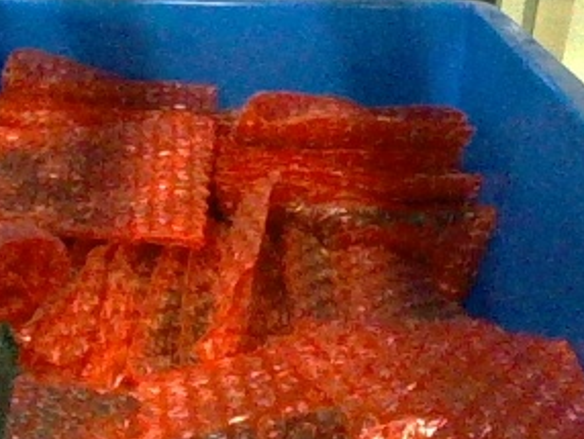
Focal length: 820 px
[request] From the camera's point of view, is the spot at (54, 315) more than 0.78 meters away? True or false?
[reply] false
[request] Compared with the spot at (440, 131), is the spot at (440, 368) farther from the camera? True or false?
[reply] false
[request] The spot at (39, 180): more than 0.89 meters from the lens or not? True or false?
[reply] false
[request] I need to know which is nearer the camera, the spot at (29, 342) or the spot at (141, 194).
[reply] the spot at (29, 342)
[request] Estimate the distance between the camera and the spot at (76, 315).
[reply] 0.334 meters
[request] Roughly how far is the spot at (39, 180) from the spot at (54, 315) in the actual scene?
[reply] 0.125 meters
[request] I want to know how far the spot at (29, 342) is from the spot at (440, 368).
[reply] 0.153 meters
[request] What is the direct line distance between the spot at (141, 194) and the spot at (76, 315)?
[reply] 0.097 meters
